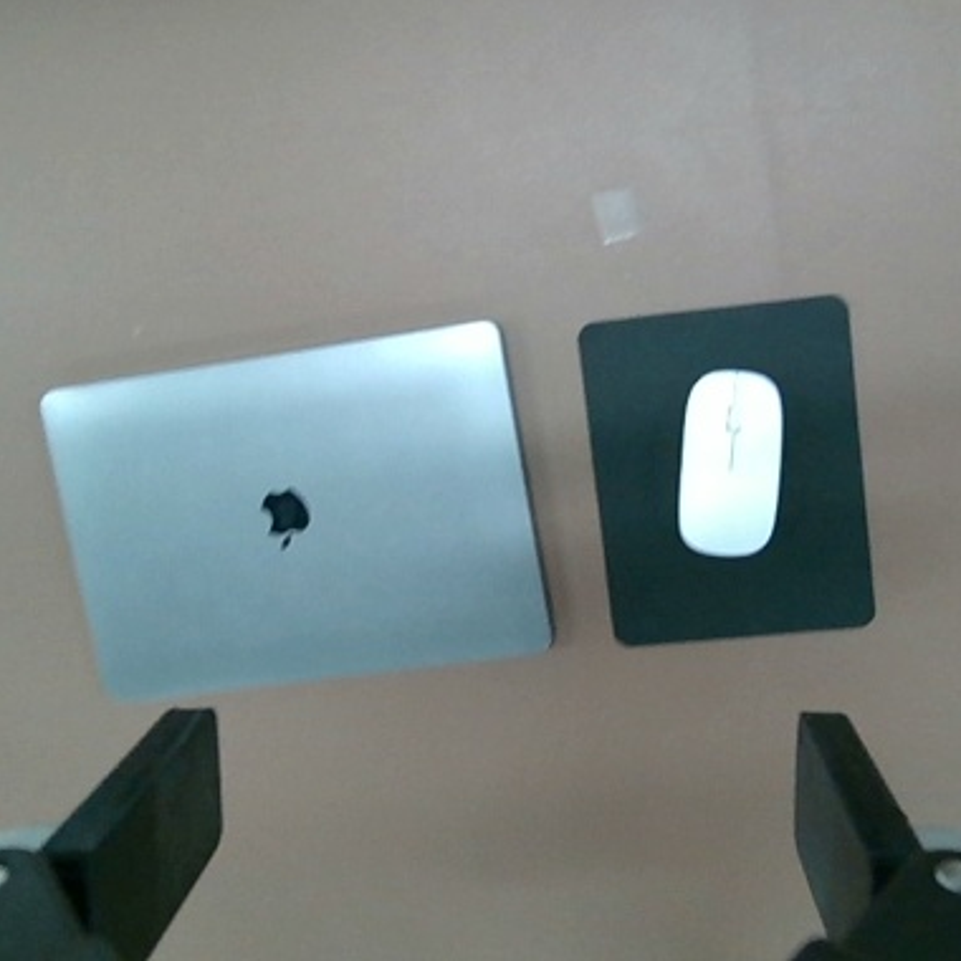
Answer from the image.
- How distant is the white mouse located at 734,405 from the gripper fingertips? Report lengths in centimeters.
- The gap is 42.8cm.
